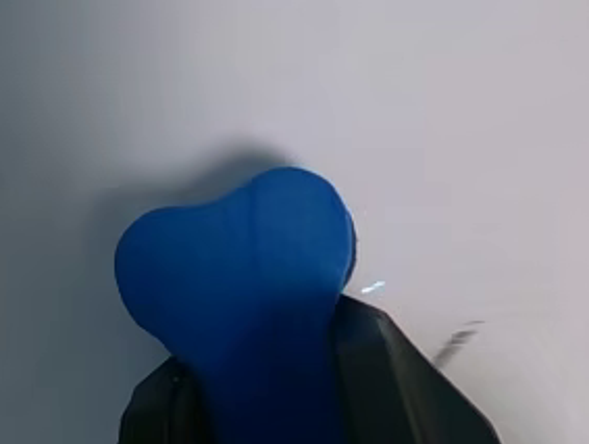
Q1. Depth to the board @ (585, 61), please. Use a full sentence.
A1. The distance between the lens and the board @ (585, 61) is 134 millimeters.

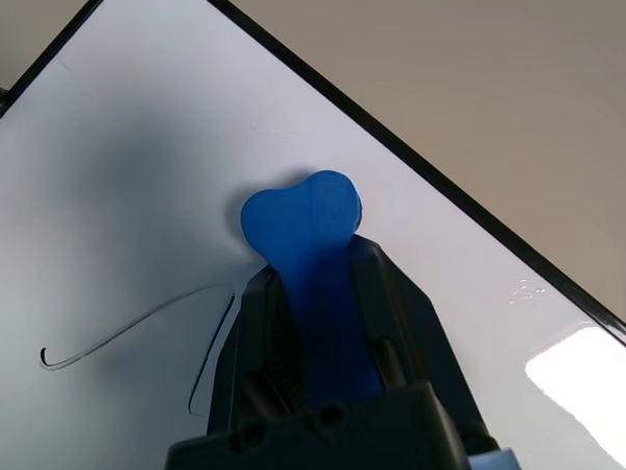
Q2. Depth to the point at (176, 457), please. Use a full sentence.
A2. The distance between the lens and the point at (176, 457) is 67 millimeters.

